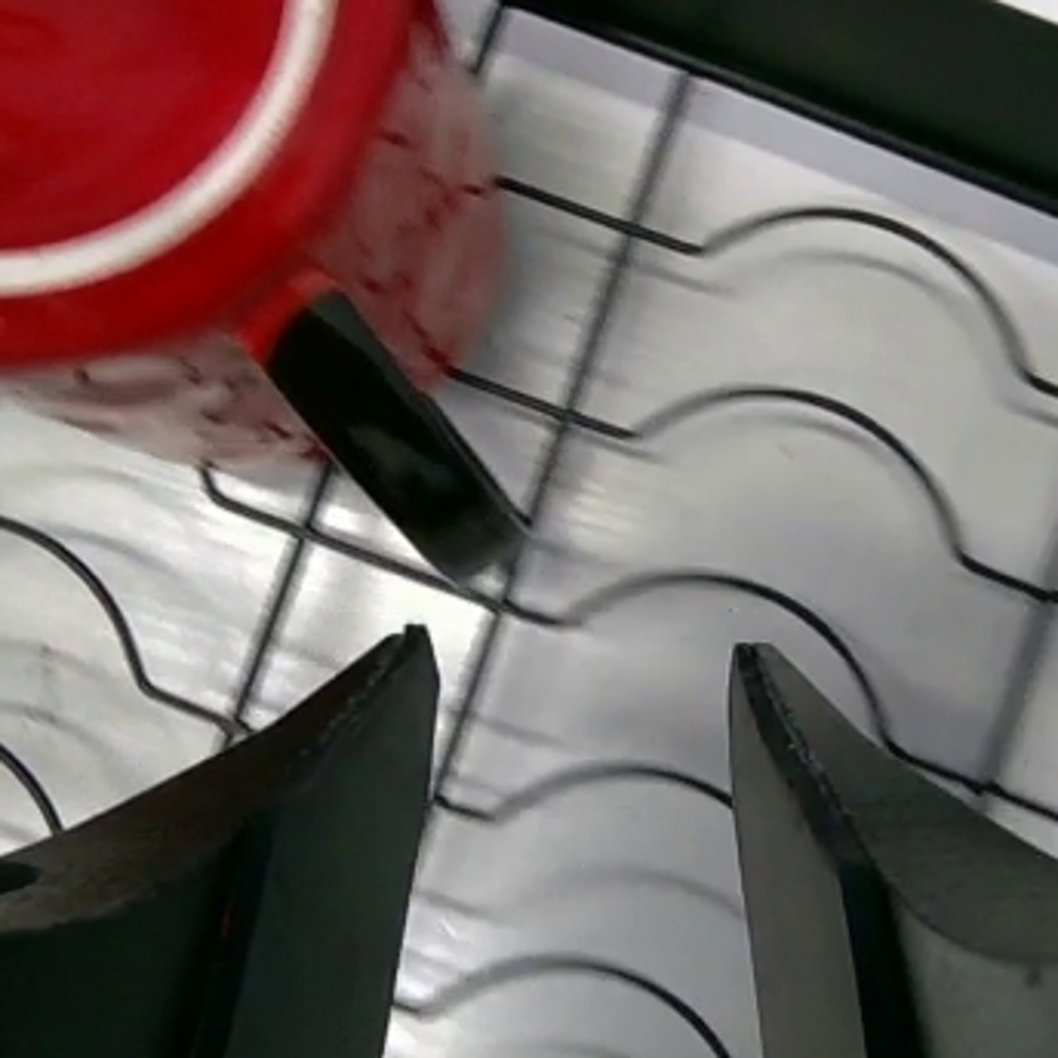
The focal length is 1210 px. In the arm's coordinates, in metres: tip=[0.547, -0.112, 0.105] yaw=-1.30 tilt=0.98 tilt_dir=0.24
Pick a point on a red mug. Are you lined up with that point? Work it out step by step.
Red mug: pixel (59, 75)
Going straight down, the gripper lands at: (578, 654)
Offset right in the image ≈ -0.055 m
Offset up in the image ≈ 0.062 m
Image right, in the arm's axes = (cos(yaw), sin(yaw)) = (cos(-1.30), sin(-1.30)) = (0.267, -0.964)
Image up, in the arm's axes = (-sin(yaw), cos(yaw)) = (0.964, 0.267)
Move = offset right · image right + offset up · image up = -0.055 · (0.267, -0.964) + 0.062 · (0.964, 0.267) = (0.045, 0.070) m
New position = tip + move = (0.547, -0.112) + (0.045, 0.070) = (0.592, -0.042) m
Length of the move = √(0.045² + 0.070²) = 0.083 m
Lined up (within 0.02 m)? 0.083 ≥ 0.02, so no
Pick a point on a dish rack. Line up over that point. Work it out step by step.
Dish rack: pixel (948, 352)
Going straight down, the gripper lands at: (578, 654)
Offset right in the image ≈ 0.072 m
Offset up in the image ≈ 0.060 m
Image right, in the arm's axes = (cos(yaw), sin(yaw)) = (cos(-1.30), sin(-1.30)) = (0.267, -0.964)
Image up, in the arm's axes = (-sin(yaw), cos(yaw)) = (0.964, 0.267)
Move = offset right · image right + offset up · image up = 0.072 · (0.267, -0.964) + 0.060 · (0.964, 0.267) = (0.077, -0.053) m
New position = tip + move = (0.547, -0.112) + (0.077, -0.053) = (0.624, -0.165) m
Length of the move = √(0.077² + (-0.053)²) = 0.093 m
Lined up to begin with (within 0.02 m)? 0.093 ≥ 0.02, so no
